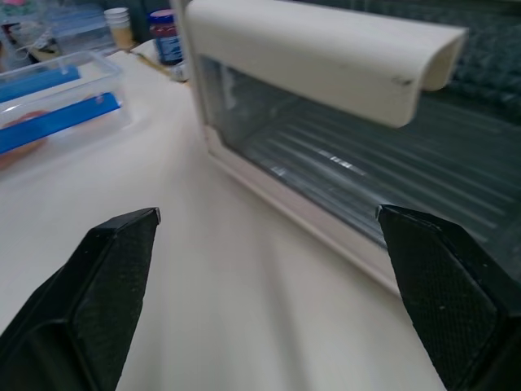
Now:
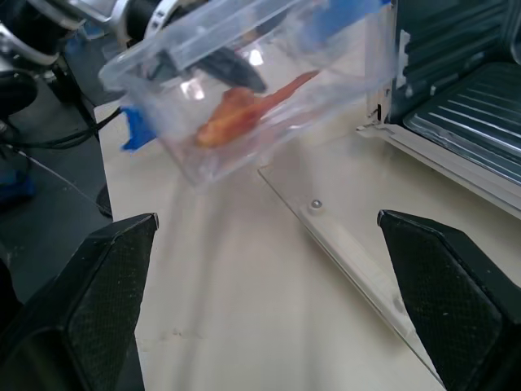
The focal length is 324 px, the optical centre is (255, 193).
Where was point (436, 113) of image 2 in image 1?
[274, 140]
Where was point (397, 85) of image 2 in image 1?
[228, 107]
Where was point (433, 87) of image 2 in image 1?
[272, 109]
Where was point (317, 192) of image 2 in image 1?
hidden
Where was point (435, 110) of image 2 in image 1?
[273, 137]
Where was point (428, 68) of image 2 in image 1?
[262, 90]
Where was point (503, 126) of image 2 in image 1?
[334, 155]
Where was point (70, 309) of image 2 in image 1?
on the gripper
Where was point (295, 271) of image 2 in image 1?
hidden
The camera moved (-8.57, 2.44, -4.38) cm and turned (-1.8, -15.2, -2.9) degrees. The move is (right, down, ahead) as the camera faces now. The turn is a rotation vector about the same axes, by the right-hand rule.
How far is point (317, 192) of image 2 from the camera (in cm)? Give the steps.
In image 1: hidden, so can't triangulate
Depth by eye ~ 32.4 cm
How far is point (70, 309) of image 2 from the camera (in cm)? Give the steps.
In image 1: it moves with the camera, so can't triangulate
Depth by eye ~ 5.7 cm
